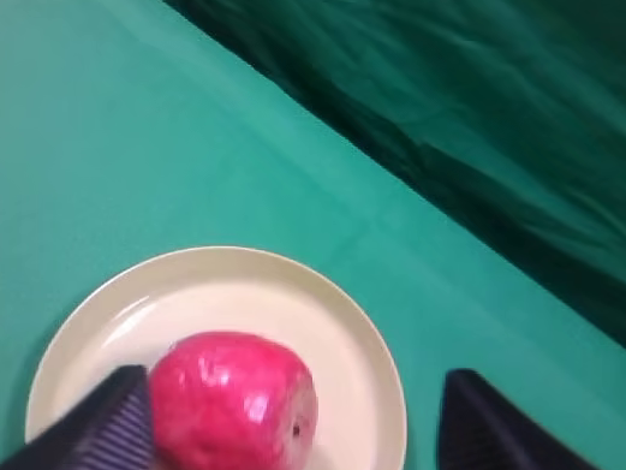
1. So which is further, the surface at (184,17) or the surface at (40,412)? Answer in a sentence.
My answer is the surface at (184,17).
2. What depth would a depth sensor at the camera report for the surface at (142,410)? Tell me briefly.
Approximately 10.8cm.
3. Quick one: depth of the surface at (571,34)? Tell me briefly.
Depth: 33.0cm.
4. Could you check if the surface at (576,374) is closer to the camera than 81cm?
Yes
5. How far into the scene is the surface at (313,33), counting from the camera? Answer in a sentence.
It's about 45.1cm away.
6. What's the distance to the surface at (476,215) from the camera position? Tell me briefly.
Looks like 44.3cm.
